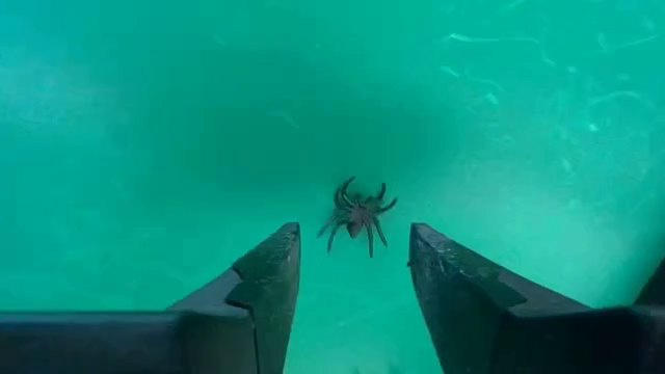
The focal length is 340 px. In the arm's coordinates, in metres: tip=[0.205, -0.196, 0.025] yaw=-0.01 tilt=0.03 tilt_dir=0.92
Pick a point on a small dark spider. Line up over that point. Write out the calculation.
Small dark spider: pixel (356, 216)
Spot straight below the gripper: (355, 207)
Gap right in the image: about 0.001 m
Gap up in the image: about -0.004 m
Image right, in the arm's axes = (cos(yaw), sin(yaw)) = (cos(-0.01), sin(-0.01)) = (1.000, -0.010)
Image up, in the arm's axes = (-sin(yaw), cos(yaw)) = (0.010, 1.000)
Move = gap right * image right + gap up * image up = 0.001 * (1.000, -0.010) + (-0.004) * (0.010, 1.000) = (0.001, -0.004) m
Goal = tip + move = (0.205, -0.196) + (0.001, -0.004) = (0.206, -0.200) m
Length of the move = sqrt(0.001^2 + (-0.004)^2) = 0.004 m
Already lined up (within 0.02 m)? 0.004 < 0.02, so yes
